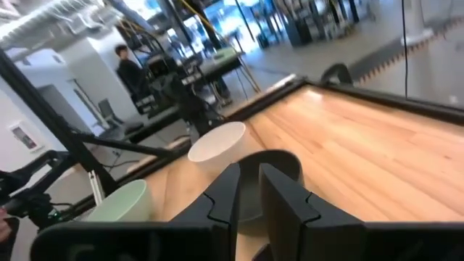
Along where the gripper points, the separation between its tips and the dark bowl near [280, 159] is 10 in.
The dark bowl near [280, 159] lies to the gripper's right.
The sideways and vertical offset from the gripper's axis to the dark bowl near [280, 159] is 3 in right and 5 in down.
